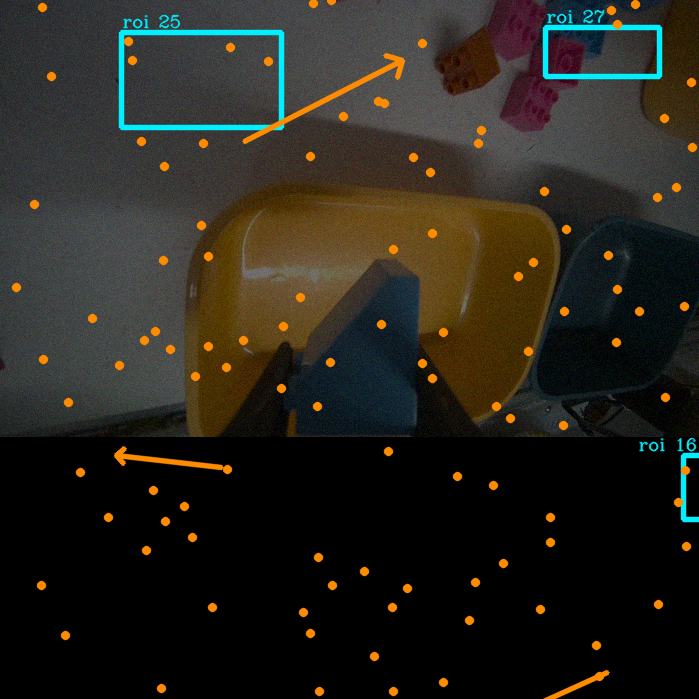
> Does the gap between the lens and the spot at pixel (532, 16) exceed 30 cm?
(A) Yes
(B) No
B
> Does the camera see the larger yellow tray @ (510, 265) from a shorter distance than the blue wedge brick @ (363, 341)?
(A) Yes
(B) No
B
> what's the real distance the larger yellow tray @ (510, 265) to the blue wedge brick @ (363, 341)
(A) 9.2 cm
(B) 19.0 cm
B
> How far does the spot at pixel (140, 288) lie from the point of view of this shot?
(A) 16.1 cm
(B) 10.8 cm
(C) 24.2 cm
A
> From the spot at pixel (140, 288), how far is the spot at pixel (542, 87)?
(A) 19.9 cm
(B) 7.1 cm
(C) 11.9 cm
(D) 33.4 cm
D
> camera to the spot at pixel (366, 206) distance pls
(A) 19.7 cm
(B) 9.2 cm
A
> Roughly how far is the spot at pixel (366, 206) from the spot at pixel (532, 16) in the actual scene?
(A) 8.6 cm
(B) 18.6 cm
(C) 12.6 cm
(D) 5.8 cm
B
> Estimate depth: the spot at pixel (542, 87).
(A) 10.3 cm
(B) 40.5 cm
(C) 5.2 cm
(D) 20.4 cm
D
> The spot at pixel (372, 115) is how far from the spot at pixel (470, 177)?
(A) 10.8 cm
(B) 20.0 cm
A
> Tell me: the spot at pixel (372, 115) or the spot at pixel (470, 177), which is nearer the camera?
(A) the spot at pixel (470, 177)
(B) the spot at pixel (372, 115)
B
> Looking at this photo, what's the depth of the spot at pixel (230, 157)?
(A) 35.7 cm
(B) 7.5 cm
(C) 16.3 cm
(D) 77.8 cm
C
